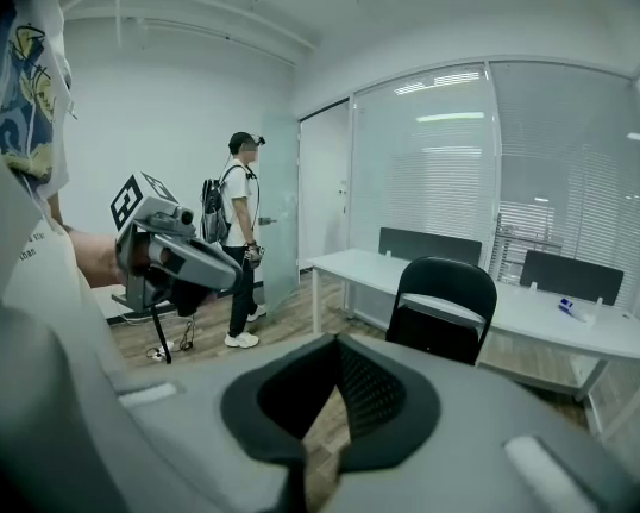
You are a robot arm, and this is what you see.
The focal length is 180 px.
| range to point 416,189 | 4 feet |
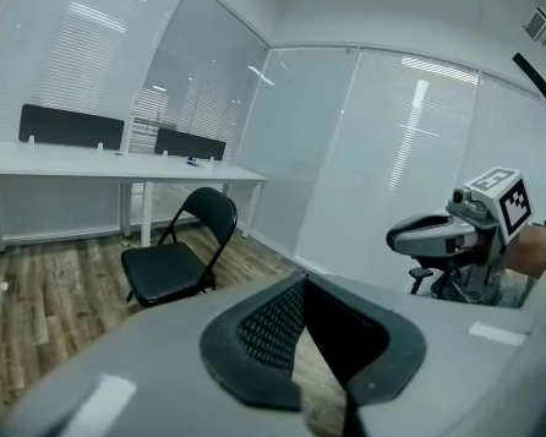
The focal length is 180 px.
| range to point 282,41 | 5 feet |
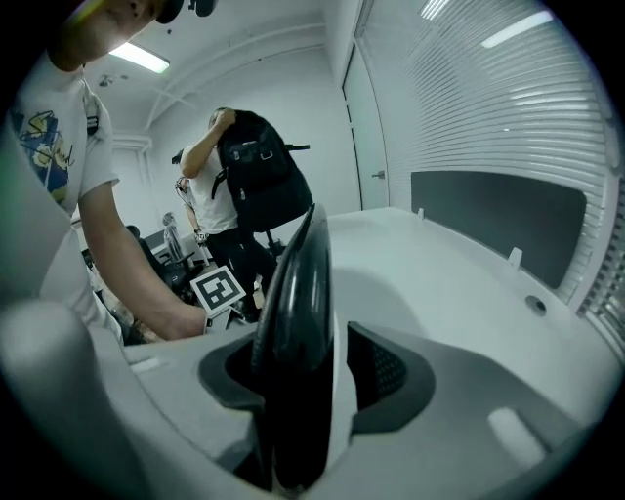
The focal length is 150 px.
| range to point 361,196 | 6 feet |
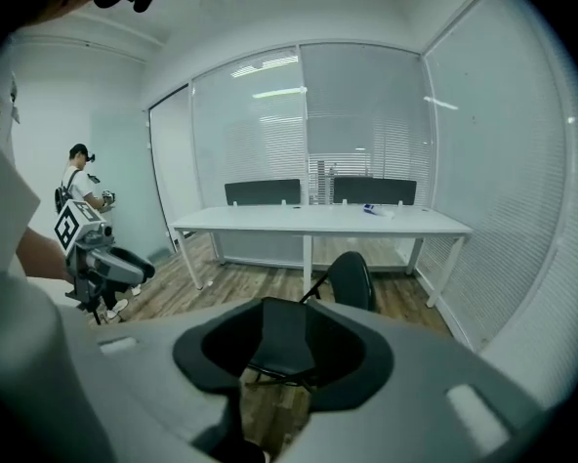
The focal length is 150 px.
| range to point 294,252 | 5 feet |
